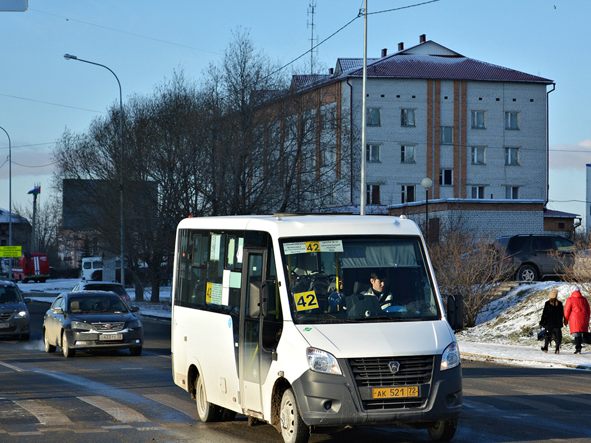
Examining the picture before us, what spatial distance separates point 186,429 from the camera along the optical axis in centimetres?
989

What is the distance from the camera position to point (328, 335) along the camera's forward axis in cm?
825

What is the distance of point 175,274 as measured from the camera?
40.0 feet

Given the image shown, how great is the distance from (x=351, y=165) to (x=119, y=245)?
1244 centimetres

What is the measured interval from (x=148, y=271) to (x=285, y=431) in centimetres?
3664

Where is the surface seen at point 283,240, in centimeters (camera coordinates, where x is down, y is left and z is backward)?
(21, 13, -905)

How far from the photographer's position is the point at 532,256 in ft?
98.0

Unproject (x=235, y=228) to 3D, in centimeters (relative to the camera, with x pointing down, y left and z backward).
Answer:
(8, 70, -1008)

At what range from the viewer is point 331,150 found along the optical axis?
37.6 m

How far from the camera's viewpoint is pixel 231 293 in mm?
9776

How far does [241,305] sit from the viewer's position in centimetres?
936

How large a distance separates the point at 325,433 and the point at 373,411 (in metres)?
1.27

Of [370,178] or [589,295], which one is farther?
[370,178]

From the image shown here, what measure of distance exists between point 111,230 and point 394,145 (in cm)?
2794

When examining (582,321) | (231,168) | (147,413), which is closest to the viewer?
(147,413)

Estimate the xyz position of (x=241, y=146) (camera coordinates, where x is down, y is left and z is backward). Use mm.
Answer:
(-3115, 2227, -35615)

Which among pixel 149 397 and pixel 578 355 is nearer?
pixel 149 397

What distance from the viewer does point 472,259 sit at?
27656 millimetres

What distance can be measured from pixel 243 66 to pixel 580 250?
18431 millimetres

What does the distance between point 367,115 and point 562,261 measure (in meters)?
41.7

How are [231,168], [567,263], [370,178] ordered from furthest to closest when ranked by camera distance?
[370,178] > [231,168] > [567,263]

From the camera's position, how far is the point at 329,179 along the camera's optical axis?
3729cm

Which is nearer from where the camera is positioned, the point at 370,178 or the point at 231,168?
the point at 231,168
